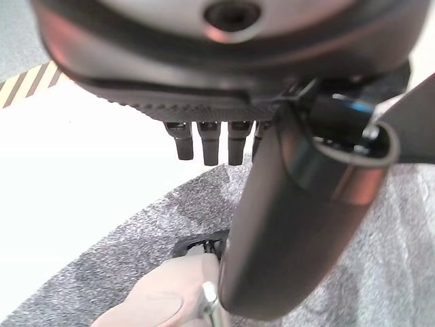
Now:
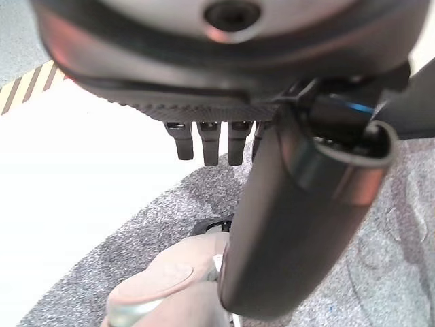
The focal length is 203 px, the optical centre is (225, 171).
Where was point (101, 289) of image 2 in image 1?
[71, 311]
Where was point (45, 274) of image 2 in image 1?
[12, 291]
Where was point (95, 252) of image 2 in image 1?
[67, 270]
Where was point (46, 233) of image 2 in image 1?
[16, 247]
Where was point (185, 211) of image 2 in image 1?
[167, 228]
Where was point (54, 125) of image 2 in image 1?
[33, 133]
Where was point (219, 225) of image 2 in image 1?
[201, 245]
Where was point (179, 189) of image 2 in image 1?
[161, 205]
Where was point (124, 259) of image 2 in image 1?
[97, 279]
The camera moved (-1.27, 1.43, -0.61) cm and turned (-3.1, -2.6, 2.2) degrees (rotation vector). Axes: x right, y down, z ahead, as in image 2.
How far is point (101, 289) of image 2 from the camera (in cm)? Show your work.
Same point in image 1: (71, 311)
Lens distortion: small
Corrected for the turn = (71, 311) rotated by (3.1, 2.6, -2.2) degrees = (95, 297)
Shift in y = 297 - 289 = 8 px, too small to triangulate
Estimated depth: about 44.0 cm
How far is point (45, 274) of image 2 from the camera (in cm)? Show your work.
Same point in image 1: (12, 291)
Lens distortion: too large to triangulate
Estimated depth: about 44.0 cm
